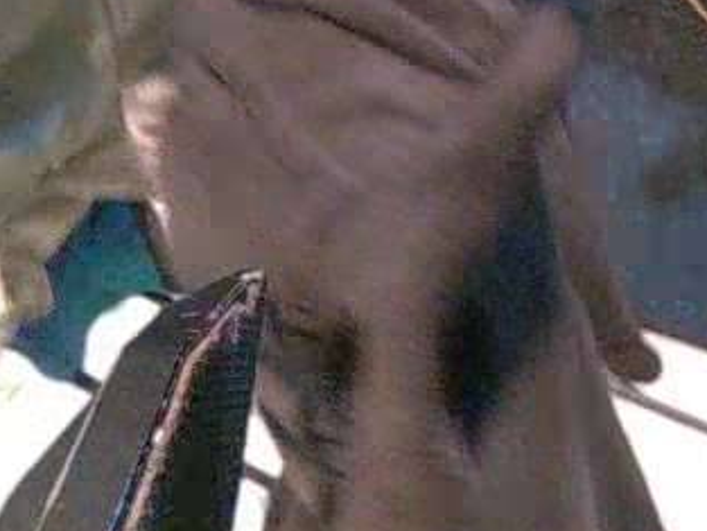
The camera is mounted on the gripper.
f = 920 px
Range to the surface at (154, 437)?
1. 223 mm 2. 52 mm 3. 138 mm 4. 85 mm
4
How far is the surface at (91, 175) located from the surface at (107, 468)?
1. 182 mm 2. 107 mm 3. 310 mm 4. 63 mm
3
Give the depth of the surface at (132, 468) relative to the camera.
1. 81 mm 2. 149 mm
1
Is the surface at (125, 486) or is the surface at (91, 175) the farther one from the camera?
1. the surface at (125, 486) 2. the surface at (91, 175)
2
Estimate the camera's range to the surface at (107, 468).
1. 45 mm 2. 81 mm
2
Check: the surface at (93, 405) nearer than 50 mm to camera?
1. No 2. Yes
1
